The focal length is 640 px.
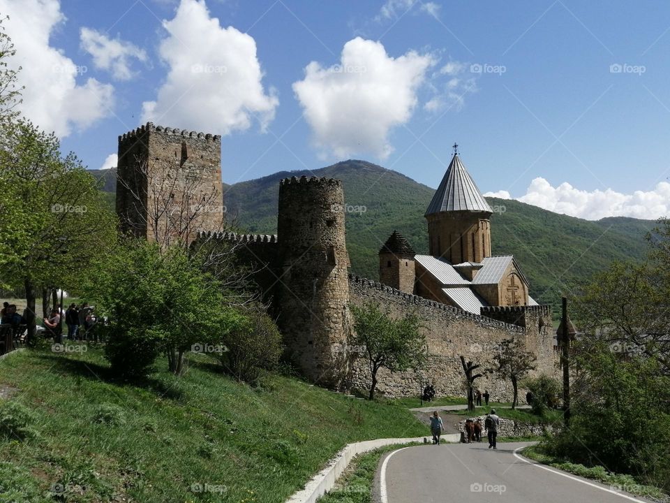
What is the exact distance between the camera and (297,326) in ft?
82.1

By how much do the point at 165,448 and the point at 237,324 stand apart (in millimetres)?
7936

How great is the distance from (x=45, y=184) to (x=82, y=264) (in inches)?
106

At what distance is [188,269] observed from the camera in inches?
626

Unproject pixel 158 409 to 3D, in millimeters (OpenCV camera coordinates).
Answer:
(-3227, 2871, 11711)

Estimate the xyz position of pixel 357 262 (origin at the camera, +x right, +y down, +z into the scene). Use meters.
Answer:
(2.81, 1.34, 79.56)

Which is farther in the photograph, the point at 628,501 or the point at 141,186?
the point at 141,186

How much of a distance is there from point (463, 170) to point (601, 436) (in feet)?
135

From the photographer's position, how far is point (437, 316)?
35.7m

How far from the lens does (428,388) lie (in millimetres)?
31609

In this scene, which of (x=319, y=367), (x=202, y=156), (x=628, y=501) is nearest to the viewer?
(x=628, y=501)

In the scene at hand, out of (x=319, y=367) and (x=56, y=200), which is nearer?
(x=56, y=200)

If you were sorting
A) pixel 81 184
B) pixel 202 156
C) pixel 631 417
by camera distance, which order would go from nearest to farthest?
pixel 631 417, pixel 81 184, pixel 202 156

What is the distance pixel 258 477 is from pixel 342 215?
670 inches

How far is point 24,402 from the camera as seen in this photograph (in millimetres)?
9070

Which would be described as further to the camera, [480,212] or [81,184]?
[480,212]

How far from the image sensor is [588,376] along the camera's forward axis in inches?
866

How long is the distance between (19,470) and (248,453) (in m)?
5.17

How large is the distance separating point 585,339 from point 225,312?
1385 centimetres

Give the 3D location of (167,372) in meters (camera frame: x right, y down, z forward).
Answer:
(-4.49, 3.24, 17.19)

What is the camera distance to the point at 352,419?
21.0m

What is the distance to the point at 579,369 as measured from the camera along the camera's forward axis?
21297 mm

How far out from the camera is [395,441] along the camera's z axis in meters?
21.2
